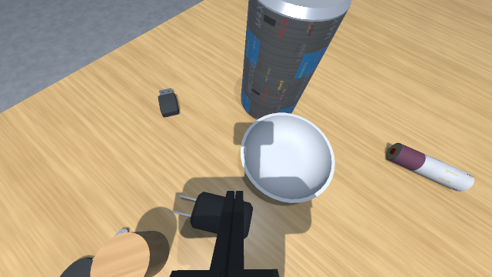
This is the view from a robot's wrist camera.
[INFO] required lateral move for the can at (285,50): right
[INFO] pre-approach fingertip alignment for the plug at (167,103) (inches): left by 3; up by 3
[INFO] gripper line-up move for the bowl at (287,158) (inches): right by 2; up by 1
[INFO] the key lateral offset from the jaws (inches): left by 5
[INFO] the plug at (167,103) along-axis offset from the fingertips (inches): 3
